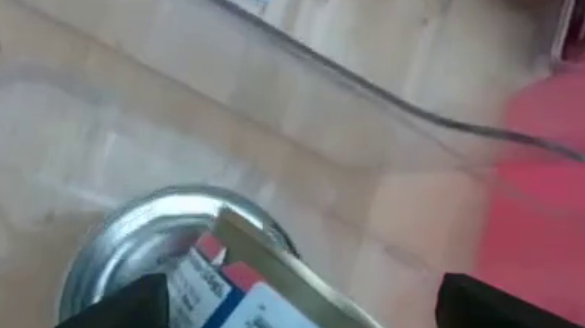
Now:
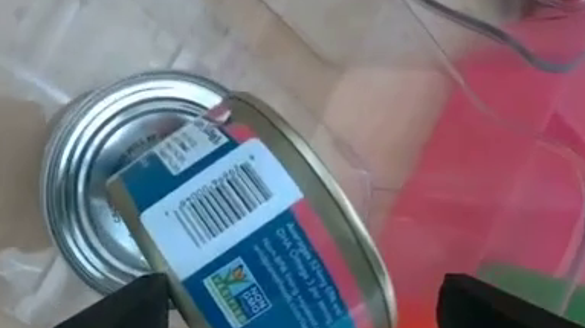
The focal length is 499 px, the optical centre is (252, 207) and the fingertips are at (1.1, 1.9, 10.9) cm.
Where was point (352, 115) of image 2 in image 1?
[399, 217]
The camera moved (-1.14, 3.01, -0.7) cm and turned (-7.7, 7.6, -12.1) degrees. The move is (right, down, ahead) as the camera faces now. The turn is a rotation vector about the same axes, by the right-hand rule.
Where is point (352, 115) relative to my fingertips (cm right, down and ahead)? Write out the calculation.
In image 1: (399, 217)
Lens distortion: small
Corrected for the turn = (399, 217) rotated by (7.7, -7.6, 12.1) degrees = (332, 174)
Shift in y = 174 - 115 = 59 px
Pixels from centre = 174 - 207 = -33 px
Depth = (focal length · move down - pixels from centre · move ahead) / shift = (499 · 3.01 - (-33) · (-0.7)) / 59 = (1501.99 - 23.1) / 59 = 1478.89 / 59 = 25.1 cm
Right of the camera = (x - centre x) · depth / focal length = (352 - 252) · 25.1 / 499 = 5.0 cm
Down from the camera = (y - centre y) · depth / focal length = (115 - 207) · 25.1 / 499 = -4.6 cm
From the fingertips = (right, down, depth) - fingertips = (5.0, -4.6, 25.1) - (1.1, 1.9, 10.9) = (3.9, -6.5, 14.2) cm
Would closing now pinch that exact spot? no
